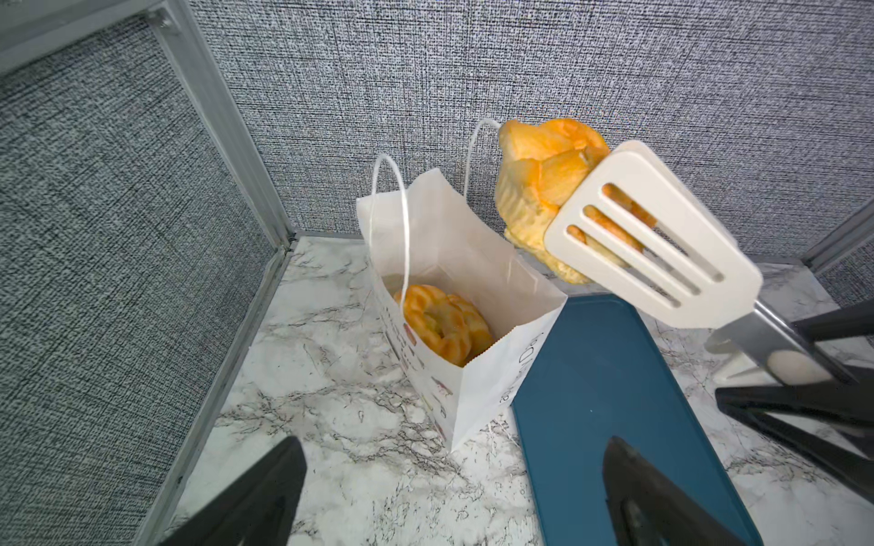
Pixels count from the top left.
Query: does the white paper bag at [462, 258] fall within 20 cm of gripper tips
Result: no
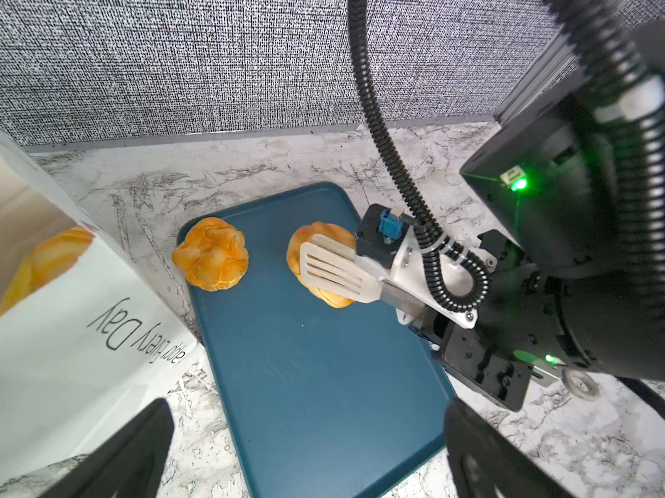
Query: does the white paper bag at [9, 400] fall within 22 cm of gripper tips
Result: yes
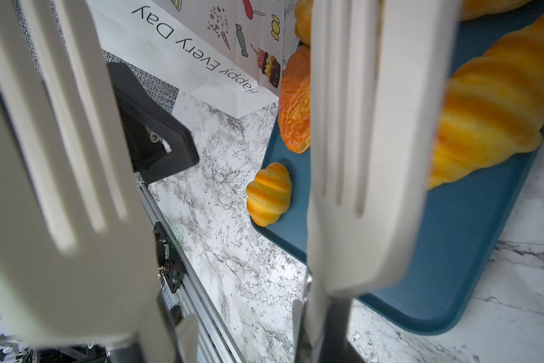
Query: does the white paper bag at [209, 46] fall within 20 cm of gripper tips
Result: no
